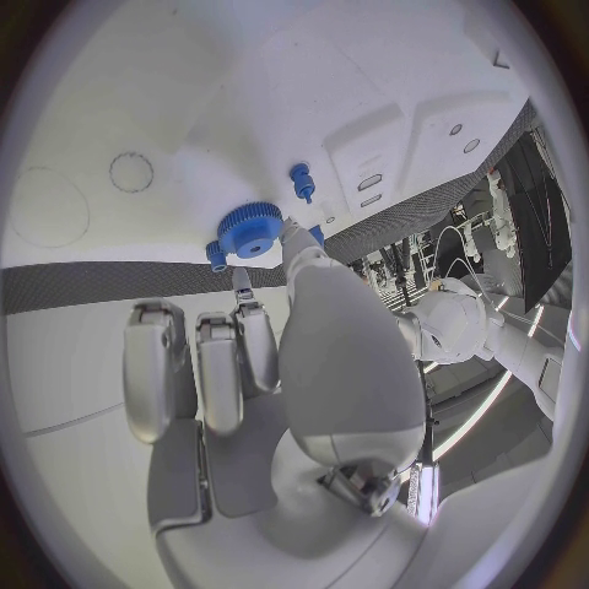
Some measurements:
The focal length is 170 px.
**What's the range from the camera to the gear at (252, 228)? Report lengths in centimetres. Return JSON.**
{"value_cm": 12.7}

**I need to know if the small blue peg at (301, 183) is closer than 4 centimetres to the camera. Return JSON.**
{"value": false}

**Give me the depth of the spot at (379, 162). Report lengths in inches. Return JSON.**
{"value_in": 4.2}

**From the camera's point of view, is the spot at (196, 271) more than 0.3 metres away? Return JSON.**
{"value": false}

